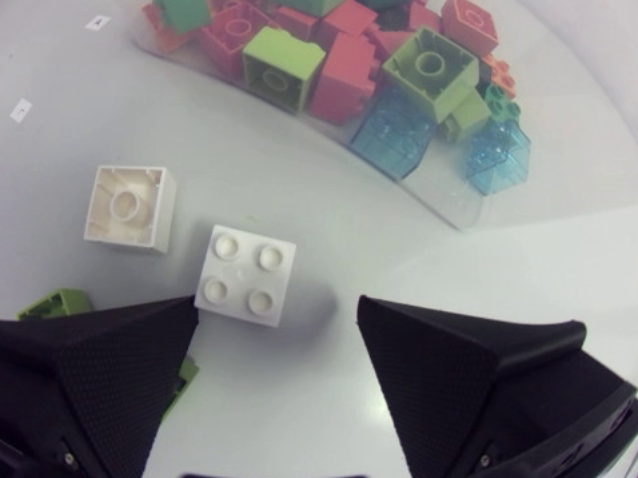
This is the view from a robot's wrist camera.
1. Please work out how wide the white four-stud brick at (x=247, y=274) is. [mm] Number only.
31
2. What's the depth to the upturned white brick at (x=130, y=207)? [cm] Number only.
10.8
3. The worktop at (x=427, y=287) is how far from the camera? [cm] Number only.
13.1
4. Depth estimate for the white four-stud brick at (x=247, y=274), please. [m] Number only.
0.107
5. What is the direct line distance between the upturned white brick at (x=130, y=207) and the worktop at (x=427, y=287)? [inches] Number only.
5.3
